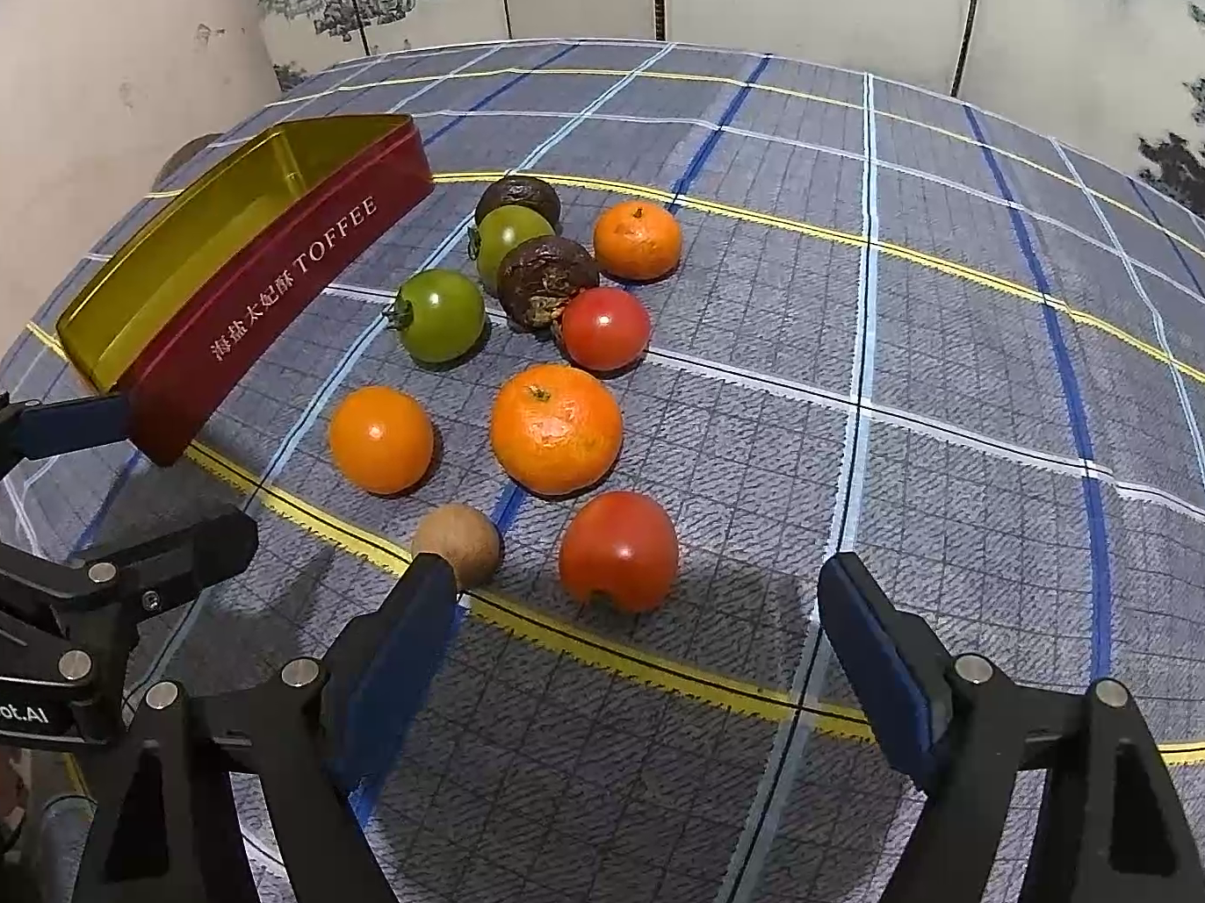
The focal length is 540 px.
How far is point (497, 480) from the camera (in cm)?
17.3
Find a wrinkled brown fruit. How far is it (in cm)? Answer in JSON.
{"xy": [537, 278], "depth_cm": 19.0}
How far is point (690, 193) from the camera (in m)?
0.275
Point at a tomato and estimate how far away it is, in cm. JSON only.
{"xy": [605, 330], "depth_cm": 18.3}
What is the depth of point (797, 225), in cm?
25.7
